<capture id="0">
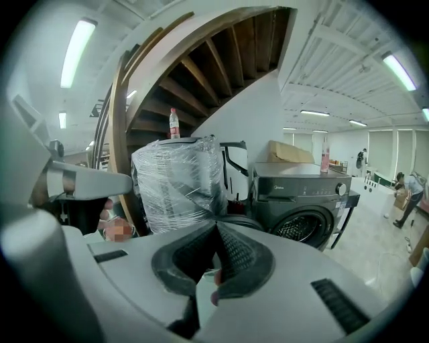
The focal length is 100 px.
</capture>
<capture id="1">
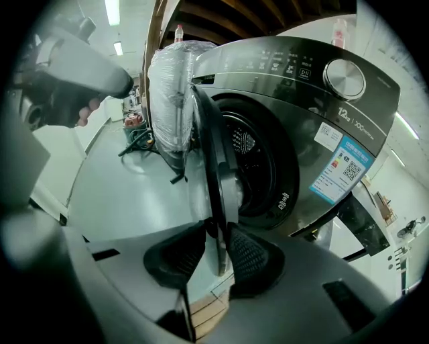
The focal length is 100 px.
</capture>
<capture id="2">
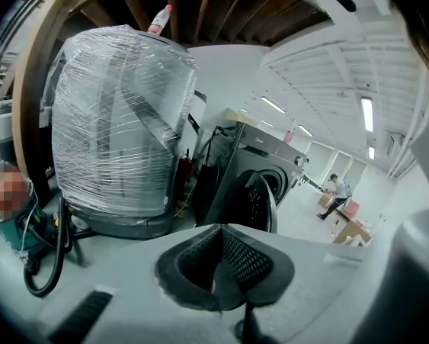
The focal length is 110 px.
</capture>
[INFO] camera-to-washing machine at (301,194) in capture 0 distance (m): 0.410
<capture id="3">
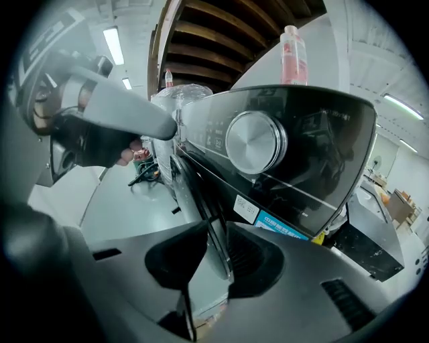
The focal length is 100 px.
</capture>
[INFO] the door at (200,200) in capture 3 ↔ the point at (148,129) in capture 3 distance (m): 0.158
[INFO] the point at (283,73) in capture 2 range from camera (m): 1.947
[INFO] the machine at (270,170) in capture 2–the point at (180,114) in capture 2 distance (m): 0.572
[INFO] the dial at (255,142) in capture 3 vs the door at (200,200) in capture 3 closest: dial
